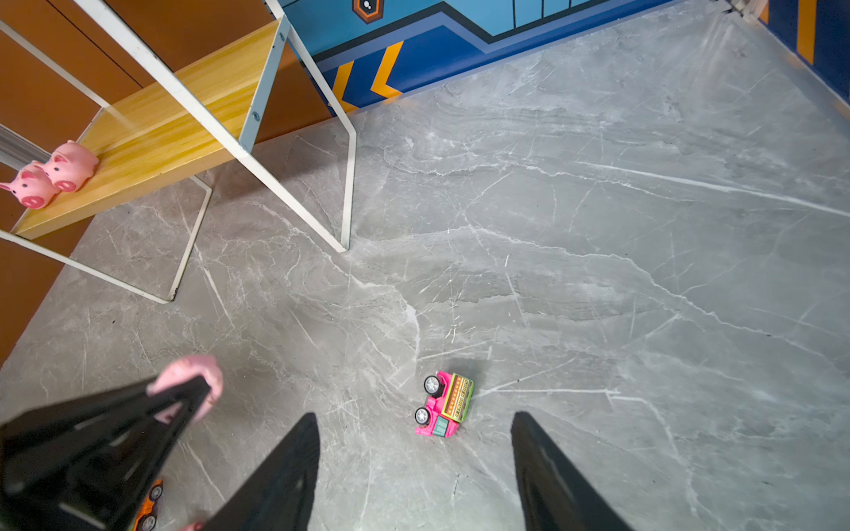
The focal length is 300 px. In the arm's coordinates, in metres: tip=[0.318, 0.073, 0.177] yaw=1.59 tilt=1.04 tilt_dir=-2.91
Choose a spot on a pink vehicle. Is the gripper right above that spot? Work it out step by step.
Pink vehicle: at (444, 404)
Where the gripper would land: (483, 437)
Error right in the image ≈ -0.024 m
Error up in the image ≈ 0.020 m
Image right, in the arm's axes = (cos(yaw), sin(yaw)) = (cos(1.59), sin(1.59)) = (-0.019, 1.000)
Image up, in the arm's axes = (-sin(yaw), cos(yaw)) = (-1.000, -0.019)
Move = error right × image right + error up × image up = -0.024 × (-0.019, 1.000) + 0.020 × (-1.000, -0.019) = (-0.020, -0.024) m
New position = tip + move = (0.318, 0.073) + (-0.020, -0.024) = (0.298, 0.049) m
Length of the move = √((-0.020)² + (-0.024)²) = 0.031 m
Lined up (within 0.02 m)? 0.031 ≥ 0.02, so no
